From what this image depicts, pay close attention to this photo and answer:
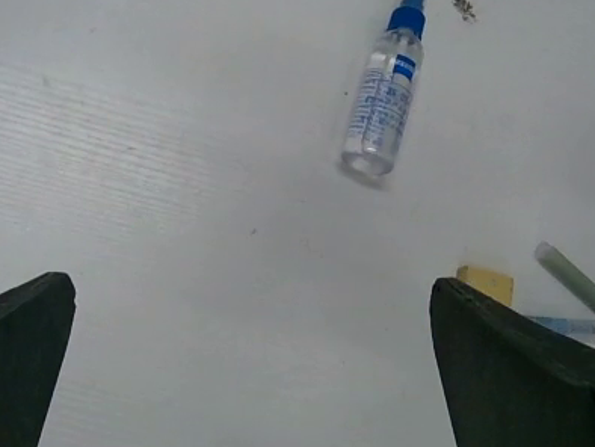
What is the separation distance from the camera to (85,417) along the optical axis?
0.951 feet

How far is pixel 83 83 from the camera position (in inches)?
12.78

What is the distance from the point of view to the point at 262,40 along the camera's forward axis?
0.363 m

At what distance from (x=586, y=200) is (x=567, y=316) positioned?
0.083m

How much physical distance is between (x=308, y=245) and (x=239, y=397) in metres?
0.093

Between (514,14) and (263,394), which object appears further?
(514,14)

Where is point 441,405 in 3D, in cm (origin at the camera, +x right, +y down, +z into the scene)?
(8.4, 10.6, 34.8)

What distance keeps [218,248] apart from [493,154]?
195mm

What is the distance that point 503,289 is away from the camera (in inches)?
14.32

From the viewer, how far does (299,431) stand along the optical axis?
320mm

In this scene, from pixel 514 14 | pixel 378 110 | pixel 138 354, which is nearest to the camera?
pixel 138 354

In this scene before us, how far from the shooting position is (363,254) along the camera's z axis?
0.353 meters

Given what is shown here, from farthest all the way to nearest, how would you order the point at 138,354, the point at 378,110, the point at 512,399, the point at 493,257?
the point at 493,257 → the point at 378,110 → the point at 138,354 → the point at 512,399

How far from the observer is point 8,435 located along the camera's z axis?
0.113m

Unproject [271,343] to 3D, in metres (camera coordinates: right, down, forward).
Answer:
(-0.015, 0.066, 0.326)

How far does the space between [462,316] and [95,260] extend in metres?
0.229

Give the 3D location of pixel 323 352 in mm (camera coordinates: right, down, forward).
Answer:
(15, 73, 333)

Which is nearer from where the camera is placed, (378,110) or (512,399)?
(512,399)

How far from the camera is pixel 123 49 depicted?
335 mm

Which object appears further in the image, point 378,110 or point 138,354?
point 378,110

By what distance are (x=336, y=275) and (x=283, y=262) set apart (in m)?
0.032

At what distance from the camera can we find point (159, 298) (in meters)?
0.313

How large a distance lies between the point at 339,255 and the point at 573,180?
182 mm
